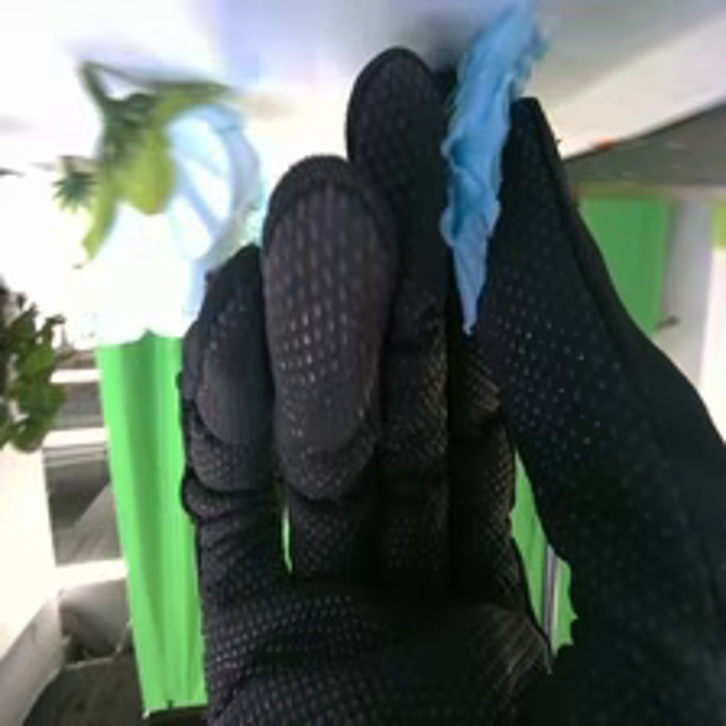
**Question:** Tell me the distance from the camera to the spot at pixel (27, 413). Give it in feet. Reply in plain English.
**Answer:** Roughly 8 feet from the viewpoint.

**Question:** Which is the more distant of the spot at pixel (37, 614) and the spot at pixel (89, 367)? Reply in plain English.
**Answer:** That would be the spot at pixel (89, 367).

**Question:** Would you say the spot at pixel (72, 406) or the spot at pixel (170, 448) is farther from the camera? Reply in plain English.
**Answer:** That's the spot at pixel (72, 406).

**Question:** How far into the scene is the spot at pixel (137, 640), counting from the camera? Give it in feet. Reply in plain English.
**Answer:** That's 4 feet.

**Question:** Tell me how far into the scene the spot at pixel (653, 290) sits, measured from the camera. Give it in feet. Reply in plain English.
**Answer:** 4 feet or so.

